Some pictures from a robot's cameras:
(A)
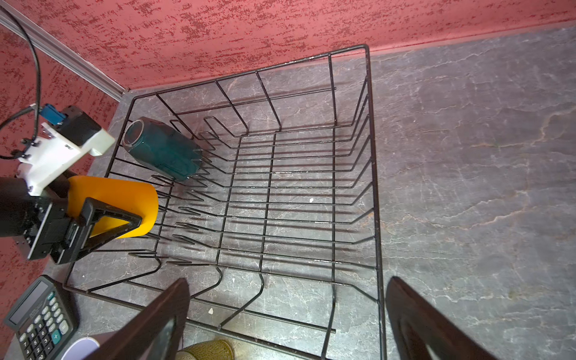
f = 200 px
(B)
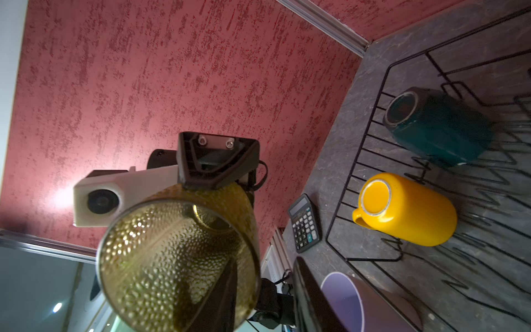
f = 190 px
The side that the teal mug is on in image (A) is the left.
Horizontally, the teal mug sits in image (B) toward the right.
